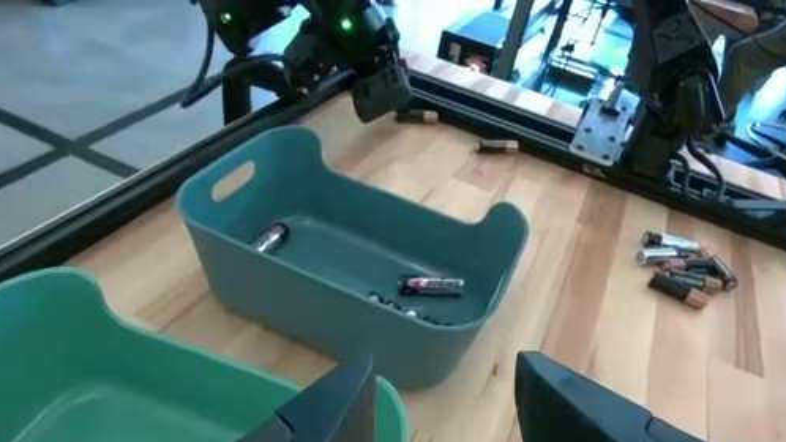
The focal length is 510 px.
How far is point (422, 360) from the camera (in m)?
0.294
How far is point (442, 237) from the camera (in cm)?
39.4
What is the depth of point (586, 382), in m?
0.088
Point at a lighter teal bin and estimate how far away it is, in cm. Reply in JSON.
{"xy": [368, 237], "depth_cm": 41.6}
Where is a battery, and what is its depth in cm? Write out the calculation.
Location: (417, 284)
Edge pixels: (398, 284), (463, 287)
Size in pixels = √((463 − 398)² + (287 − 284)²) = 65 px
Actual size ≈ 4.9 cm
Distance from the camera = focal length × actual size ÷ size in pixels = 510 × 4.9 ÷ 65 = 38.4 cm
